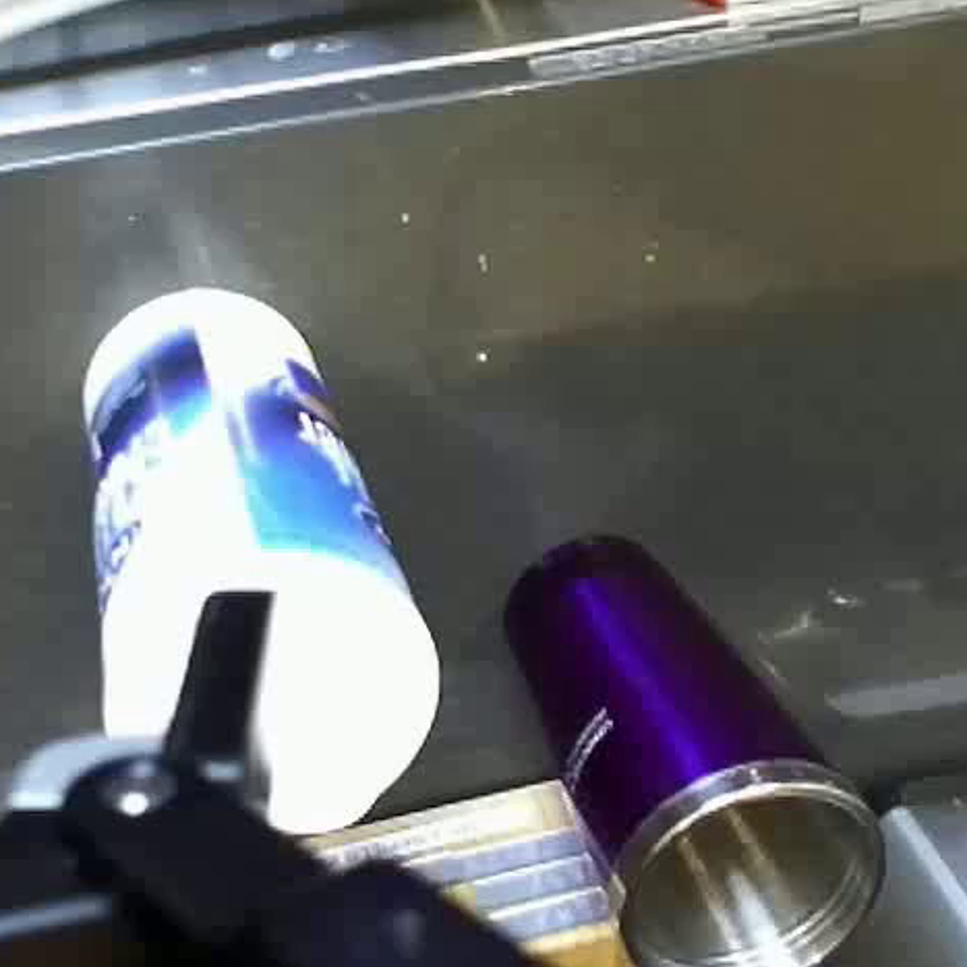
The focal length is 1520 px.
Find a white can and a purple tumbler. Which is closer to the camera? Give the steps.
White can: at (230, 481), depth ≈ 37.2 cm
Purple tumbler: at (717, 881), depth ≈ 47.5 cm
Depths: 37.2 < 47.5
Closer: white can
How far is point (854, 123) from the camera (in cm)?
51.1
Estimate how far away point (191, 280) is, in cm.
48.8
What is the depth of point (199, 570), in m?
0.34
